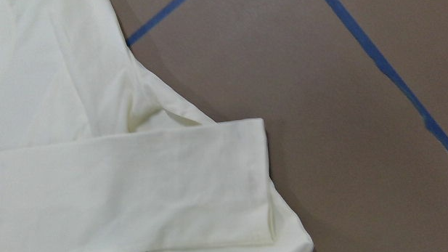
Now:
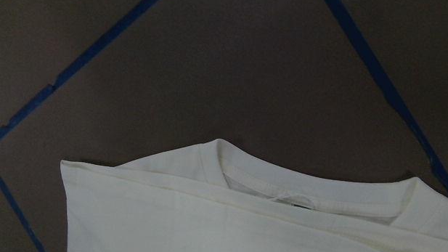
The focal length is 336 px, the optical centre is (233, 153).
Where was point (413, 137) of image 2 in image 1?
[405, 100]
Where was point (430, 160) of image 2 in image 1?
[423, 119]
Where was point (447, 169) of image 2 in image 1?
[440, 126]
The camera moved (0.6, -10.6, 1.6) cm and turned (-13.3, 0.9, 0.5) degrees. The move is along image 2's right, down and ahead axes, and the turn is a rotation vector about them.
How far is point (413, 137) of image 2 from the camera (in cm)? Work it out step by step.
Same point in image 1: (405, 100)
Lens distortion: small
Corrected for the turn = (405, 100) rotated by (13.3, -0.9, -0.5) degrees = (409, 15)
Disparity in y = 15 - 137 = -122 px
Pixels from centre = 15 - 153 = -138 px
Depth = (focal length * move down - pixels from centre * move ahead) / disparity = (336 * (-10.6) - (-138) * 1.6) / (-122) = (-3561.6 - (-220.8)) / (-122) = -3340.8 / (-122) = 27.4 cm
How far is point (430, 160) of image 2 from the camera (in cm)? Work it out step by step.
Same point in image 1: (423, 119)
Lens distortion: small
Corrected for the turn = (423, 119) rotated by (13.3, -0.9, -0.5) degrees = (425, 36)
Disparity in y = 36 - 160 = -124 px
Pixels from centre = 36 - 153 = -117 px
Depth = (focal length * move down - pixels from centre * move ahead) / disparity = (336 * (-10.6) - (-117) * 1.6) / (-124) = (-3561.6 - (-187.2)) / (-124) = -3374.4 / (-124) = 27.2 cm
